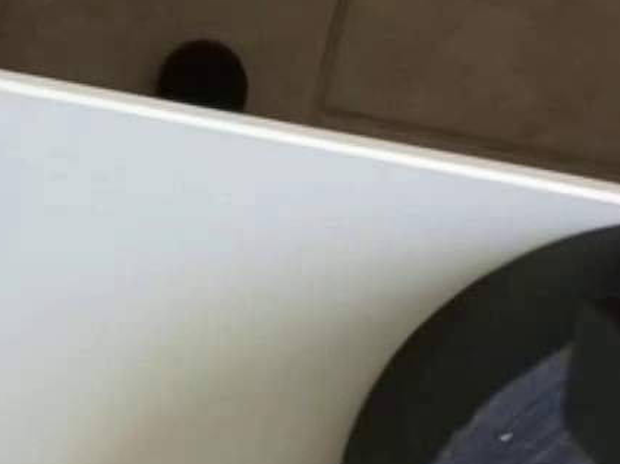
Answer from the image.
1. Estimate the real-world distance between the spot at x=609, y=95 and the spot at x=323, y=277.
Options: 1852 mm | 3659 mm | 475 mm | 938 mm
938 mm
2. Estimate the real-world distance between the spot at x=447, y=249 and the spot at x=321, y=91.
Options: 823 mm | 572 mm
823 mm
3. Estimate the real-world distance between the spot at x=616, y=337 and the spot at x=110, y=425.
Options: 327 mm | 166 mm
166 mm
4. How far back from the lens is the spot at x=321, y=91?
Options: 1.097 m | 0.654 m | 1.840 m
1.097 m
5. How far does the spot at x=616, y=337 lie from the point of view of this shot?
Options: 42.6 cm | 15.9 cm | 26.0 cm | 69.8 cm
15.9 cm
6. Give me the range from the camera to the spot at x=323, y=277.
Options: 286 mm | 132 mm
286 mm
